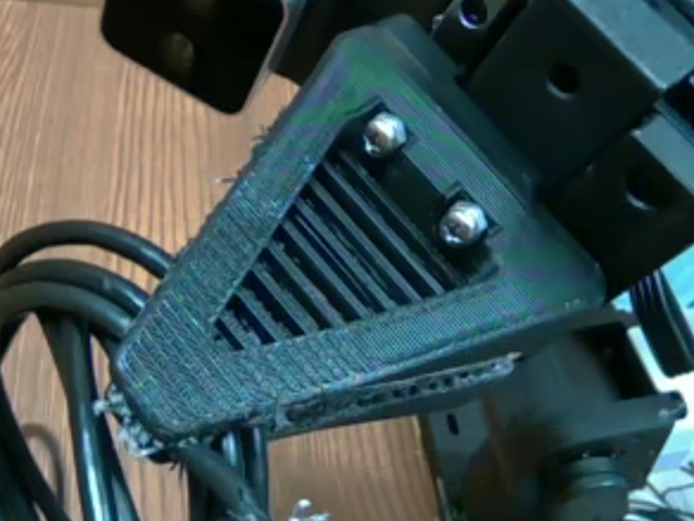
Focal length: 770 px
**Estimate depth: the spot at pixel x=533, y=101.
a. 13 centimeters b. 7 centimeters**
a.

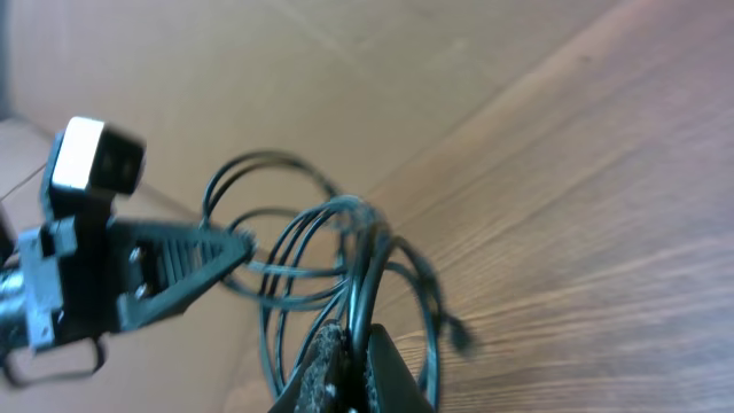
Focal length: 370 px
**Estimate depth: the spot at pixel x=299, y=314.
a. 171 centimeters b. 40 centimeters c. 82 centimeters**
c.

